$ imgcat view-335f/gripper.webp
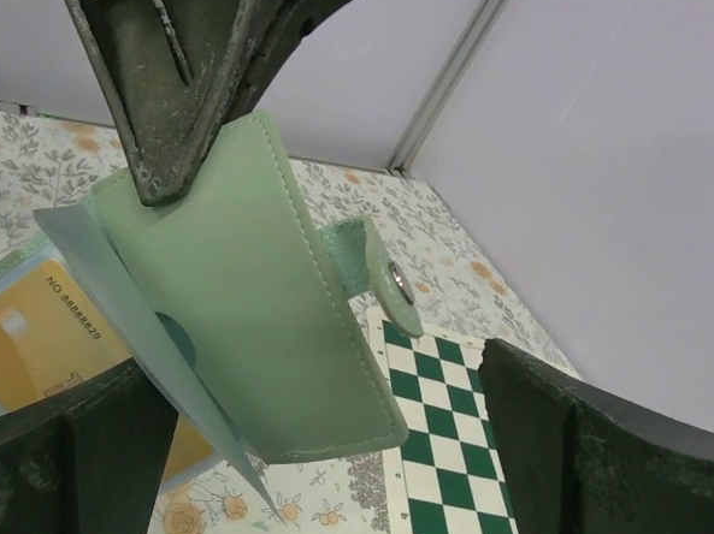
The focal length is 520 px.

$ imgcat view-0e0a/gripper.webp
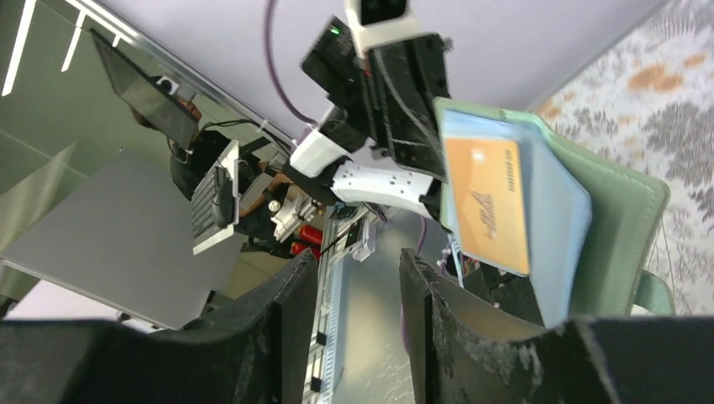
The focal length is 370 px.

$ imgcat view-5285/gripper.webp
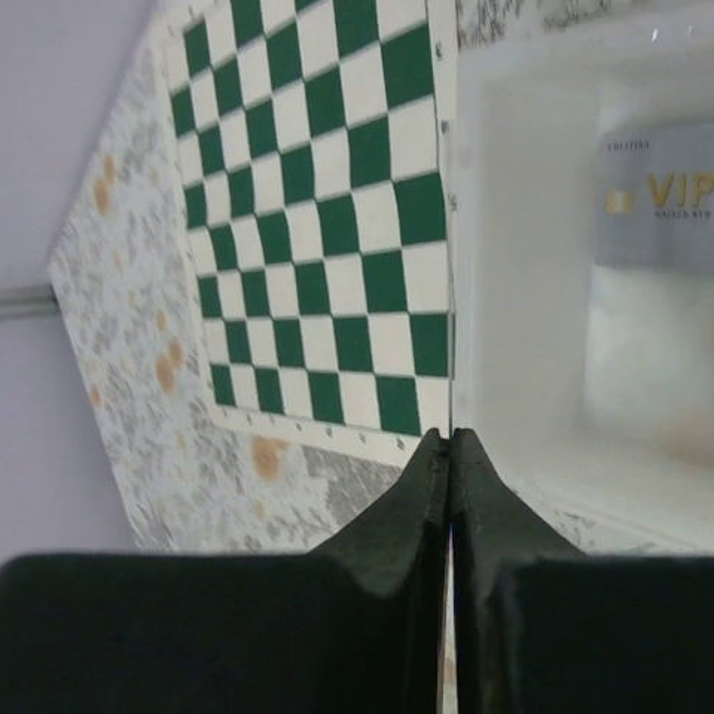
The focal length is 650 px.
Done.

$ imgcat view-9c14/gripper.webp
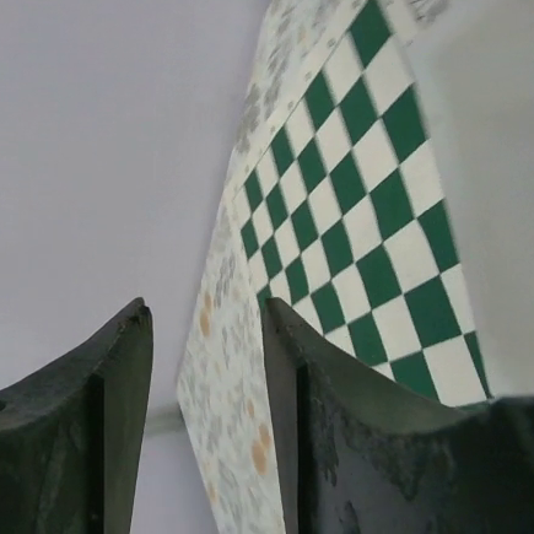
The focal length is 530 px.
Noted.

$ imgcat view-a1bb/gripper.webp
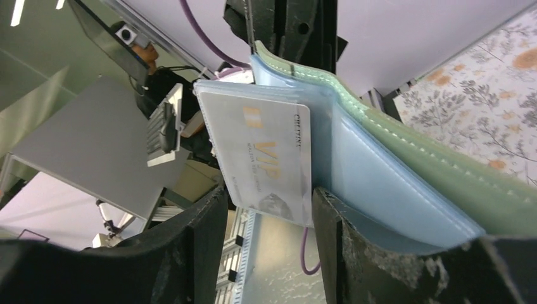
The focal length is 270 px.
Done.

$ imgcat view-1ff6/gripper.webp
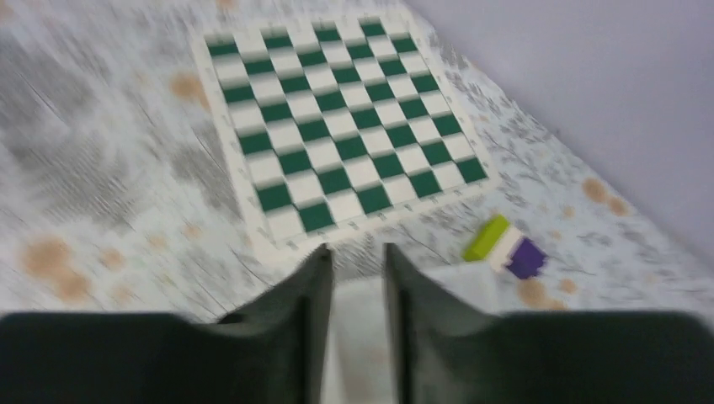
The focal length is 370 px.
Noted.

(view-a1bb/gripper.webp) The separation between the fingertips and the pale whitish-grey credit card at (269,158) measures 21 millimetres.
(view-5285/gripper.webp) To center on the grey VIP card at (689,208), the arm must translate right.
